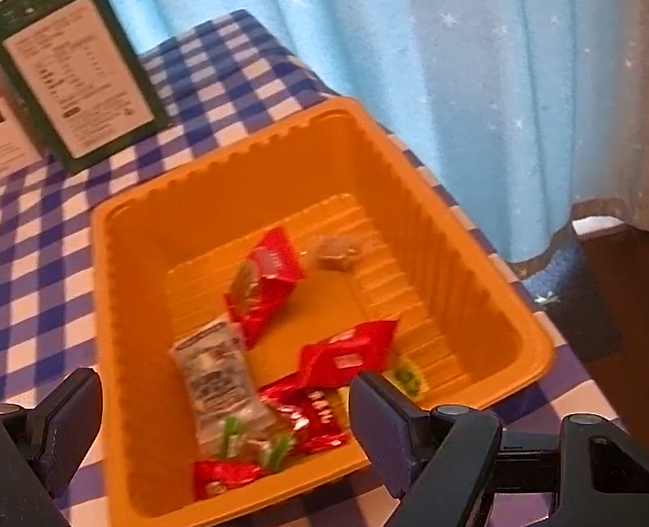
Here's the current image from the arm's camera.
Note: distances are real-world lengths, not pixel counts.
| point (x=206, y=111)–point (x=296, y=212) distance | 21.4 centimeters |
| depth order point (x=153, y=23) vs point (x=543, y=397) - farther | point (x=153, y=23) |
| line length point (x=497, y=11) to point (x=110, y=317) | 75.6 centimeters |
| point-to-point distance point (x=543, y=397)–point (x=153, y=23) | 75.0 centimeters |
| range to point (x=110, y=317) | 34.6 centimeters |
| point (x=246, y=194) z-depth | 44.7 centimeters |
